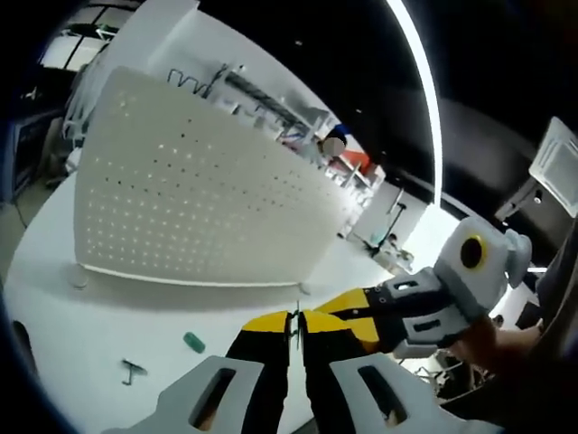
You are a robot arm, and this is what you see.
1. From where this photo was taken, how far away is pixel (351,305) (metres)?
0.122
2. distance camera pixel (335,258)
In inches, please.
49.6
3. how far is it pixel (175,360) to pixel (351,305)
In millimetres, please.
304
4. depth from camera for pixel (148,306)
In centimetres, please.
26.7
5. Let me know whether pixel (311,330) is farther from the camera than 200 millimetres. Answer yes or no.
no
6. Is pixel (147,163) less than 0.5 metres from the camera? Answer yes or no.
yes
